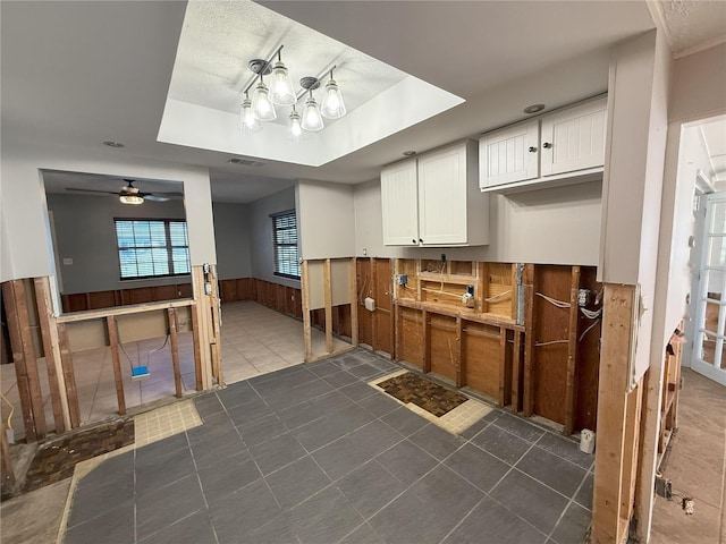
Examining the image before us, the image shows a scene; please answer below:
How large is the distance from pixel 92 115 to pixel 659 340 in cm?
345

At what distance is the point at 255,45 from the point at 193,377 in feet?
11.4

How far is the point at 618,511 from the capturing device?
1434mm

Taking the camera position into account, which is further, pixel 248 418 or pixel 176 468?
pixel 248 418

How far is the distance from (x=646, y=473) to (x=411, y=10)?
8.16 feet

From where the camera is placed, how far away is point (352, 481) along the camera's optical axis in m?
1.96

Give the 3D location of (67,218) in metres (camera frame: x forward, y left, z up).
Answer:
(5.71, 5.68, 1.03)

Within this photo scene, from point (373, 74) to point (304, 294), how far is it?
2.66 meters

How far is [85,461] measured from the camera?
7.28 feet

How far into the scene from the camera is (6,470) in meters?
1.95

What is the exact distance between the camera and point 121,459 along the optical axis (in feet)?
7.31

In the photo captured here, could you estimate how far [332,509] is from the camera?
1.76 m

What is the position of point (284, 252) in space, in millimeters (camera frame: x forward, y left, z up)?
(6414, 1702, 429)

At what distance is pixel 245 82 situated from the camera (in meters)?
2.24

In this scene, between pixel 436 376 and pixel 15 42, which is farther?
pixel 436 376

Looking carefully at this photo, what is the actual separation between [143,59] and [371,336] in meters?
3.73

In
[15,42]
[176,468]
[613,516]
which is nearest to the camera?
[15,42]

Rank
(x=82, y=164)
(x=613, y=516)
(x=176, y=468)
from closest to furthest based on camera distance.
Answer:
(x=613, y=516), (x=176, y=468), (x=82, y=164)

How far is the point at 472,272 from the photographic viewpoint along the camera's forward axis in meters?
3.01

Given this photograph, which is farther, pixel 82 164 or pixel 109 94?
pixel 82 164

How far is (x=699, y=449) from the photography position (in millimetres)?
2217

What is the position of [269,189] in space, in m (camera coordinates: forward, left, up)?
(5.83, 1.84, 1.61)

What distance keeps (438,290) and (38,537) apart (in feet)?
11.3
